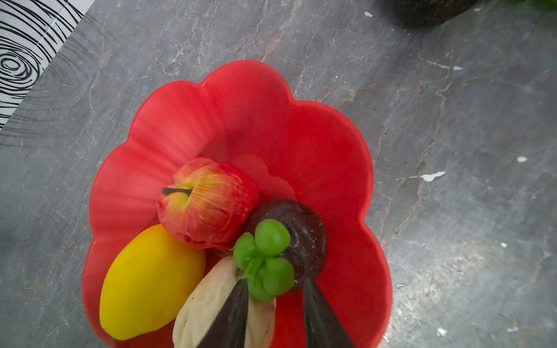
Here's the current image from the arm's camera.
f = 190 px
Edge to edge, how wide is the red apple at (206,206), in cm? 5.7 centimetres.
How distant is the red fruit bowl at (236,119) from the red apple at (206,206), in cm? 9.1 centimetres.
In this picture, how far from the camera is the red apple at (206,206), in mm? 126 millimetres.
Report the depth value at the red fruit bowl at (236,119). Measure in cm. 18.4 centimetres.
